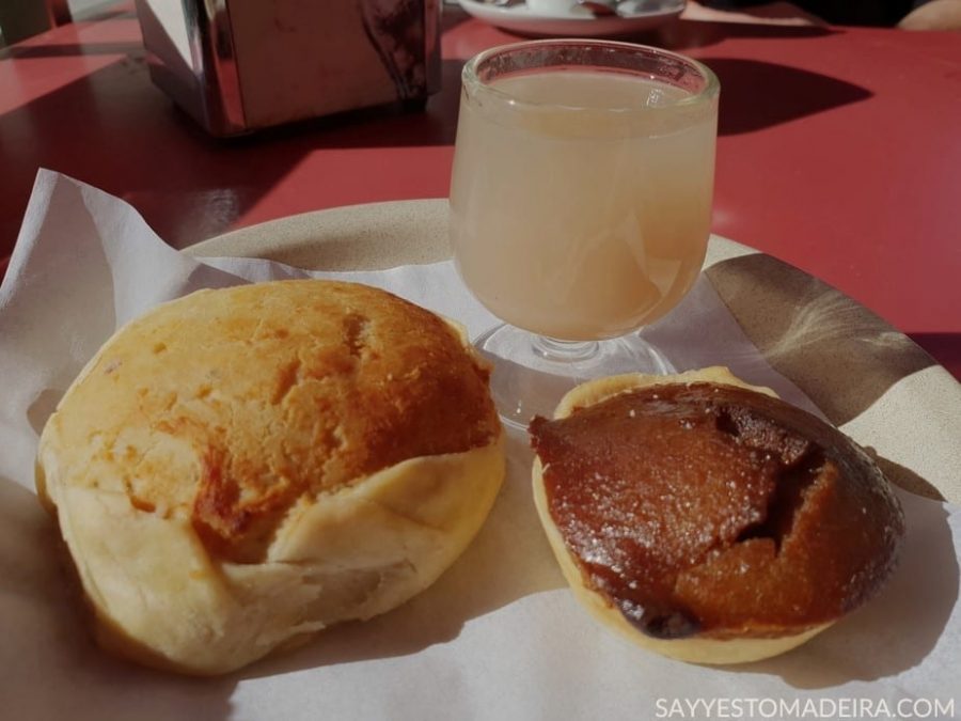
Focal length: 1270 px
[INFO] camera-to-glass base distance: 0.305 metres
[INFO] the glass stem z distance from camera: 0.311 metres
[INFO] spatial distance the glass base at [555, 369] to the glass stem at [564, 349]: 0.008 metres
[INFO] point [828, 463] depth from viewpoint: 0.228 metres
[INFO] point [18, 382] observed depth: 0.261 metres
